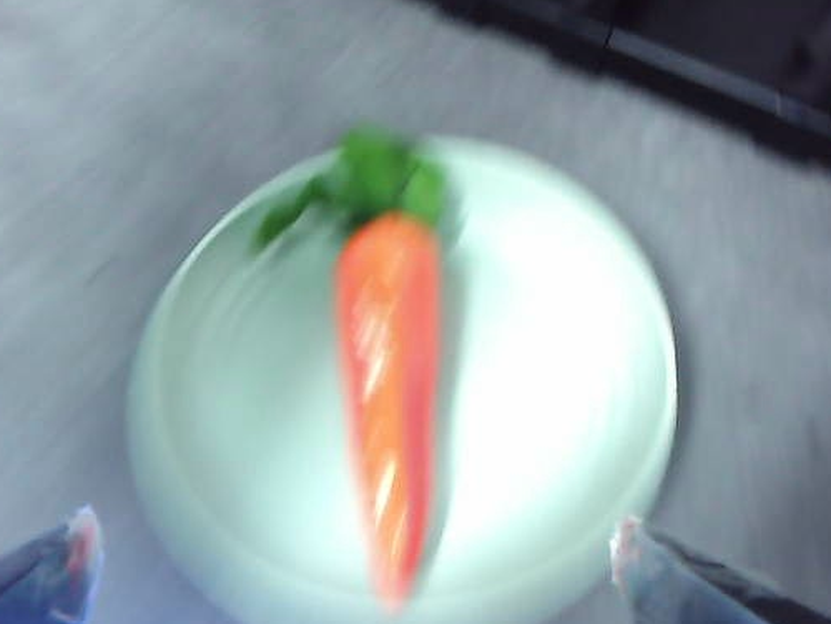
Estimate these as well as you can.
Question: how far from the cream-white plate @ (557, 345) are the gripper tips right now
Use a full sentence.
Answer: The distance from the fingertips to the cream-white plate @ (557, 345) is 0.179 m.

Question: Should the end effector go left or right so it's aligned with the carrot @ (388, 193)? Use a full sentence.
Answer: The lateral correction needed for the carrot @ (388, 193) is to the right.

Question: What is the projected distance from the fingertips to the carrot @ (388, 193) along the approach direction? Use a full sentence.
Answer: To be level with the carrot @ (388, 193), the gripper must still advance 0.179 m.

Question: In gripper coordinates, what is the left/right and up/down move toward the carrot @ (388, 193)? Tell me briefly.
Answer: You'd move 0.010 m to the right and 0.039 m up.

